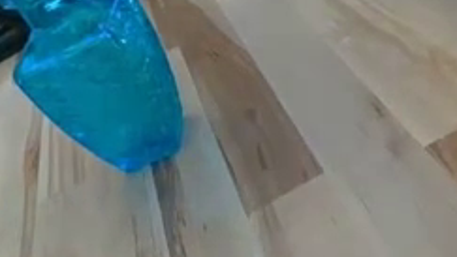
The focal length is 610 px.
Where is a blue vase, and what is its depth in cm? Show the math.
Pixel: (93, 72)
Endpoints: (27, 95), (154, 31)
Apparent size = sqrt((154 - 27)^2 + (95 - 31)^2) = 142 px
Real size ≈ 8.0 cm
Distance = focal length * real size / apparent size = 610 * 8.0 / 142 = 34.4 cm
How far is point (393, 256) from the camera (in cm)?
24.5
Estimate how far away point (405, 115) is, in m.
0.30
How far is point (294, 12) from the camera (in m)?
0.43
